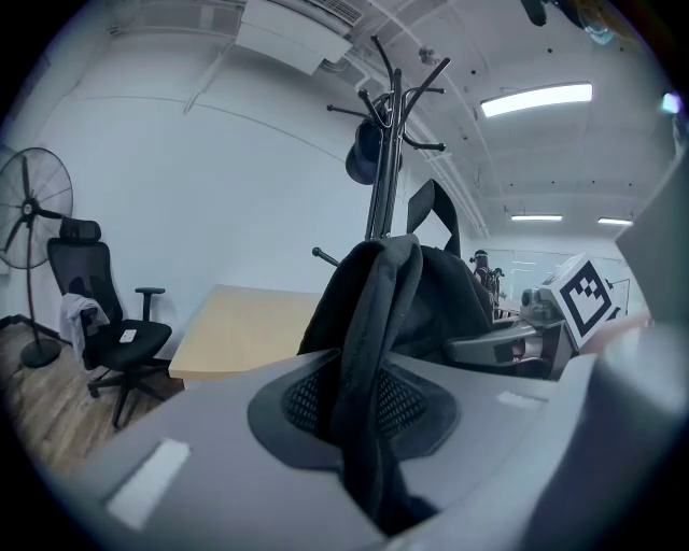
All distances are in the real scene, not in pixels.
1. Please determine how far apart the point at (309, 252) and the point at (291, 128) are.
around 1.15 meters
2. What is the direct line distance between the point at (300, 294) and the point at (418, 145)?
around 1.21 meters
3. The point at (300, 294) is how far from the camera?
around 1.28 meters
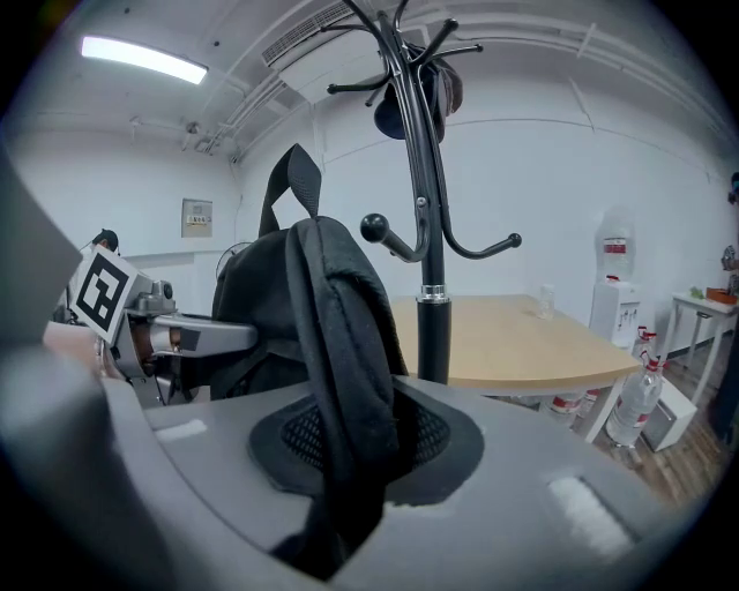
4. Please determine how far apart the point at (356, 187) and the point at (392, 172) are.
around 0.34 meters
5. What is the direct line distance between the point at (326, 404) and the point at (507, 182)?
around 1.52 meters
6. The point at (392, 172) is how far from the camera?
around 1.27 meters
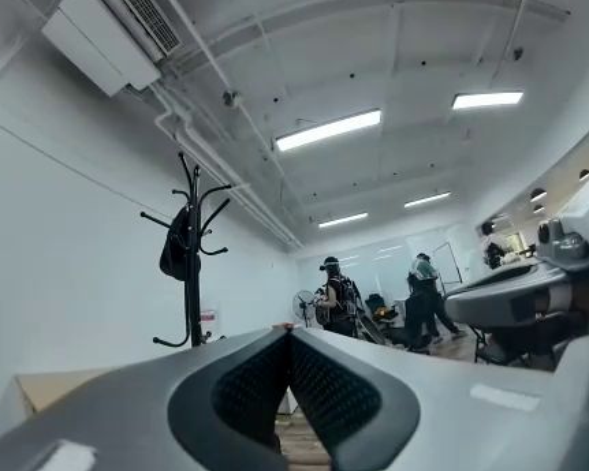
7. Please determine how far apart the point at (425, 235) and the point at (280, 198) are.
around 3.67 meters
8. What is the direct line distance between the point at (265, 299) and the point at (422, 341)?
around 2.60 meters
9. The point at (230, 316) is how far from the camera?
around 2.53 meters
